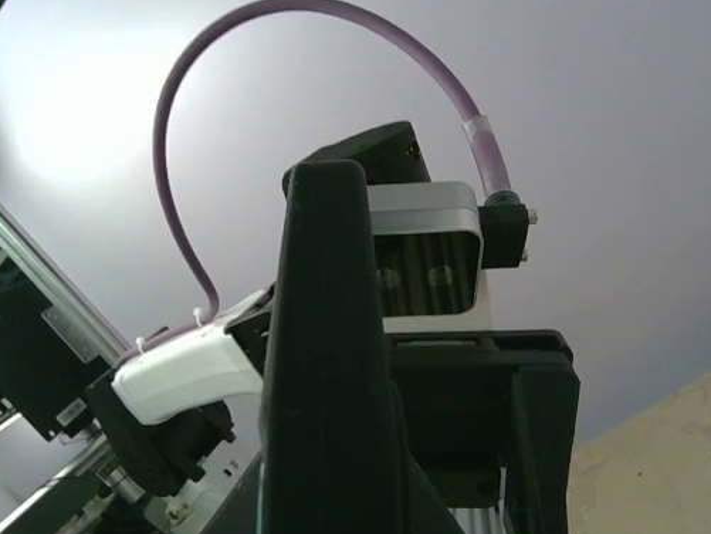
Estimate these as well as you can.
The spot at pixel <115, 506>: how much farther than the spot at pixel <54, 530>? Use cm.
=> Approximately 254.5 centimeters.
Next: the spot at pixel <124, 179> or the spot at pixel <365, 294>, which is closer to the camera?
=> The spot at pixel <365, 294>.
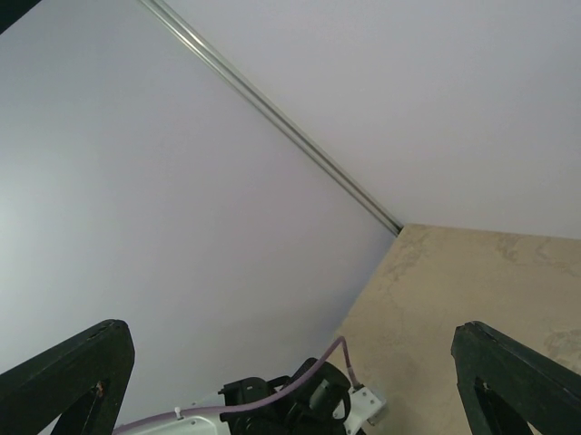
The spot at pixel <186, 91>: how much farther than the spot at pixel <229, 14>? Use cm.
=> Approximately 14.0 centimeters.
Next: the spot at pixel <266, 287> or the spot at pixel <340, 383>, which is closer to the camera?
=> The spot at pixel <340, 383>.
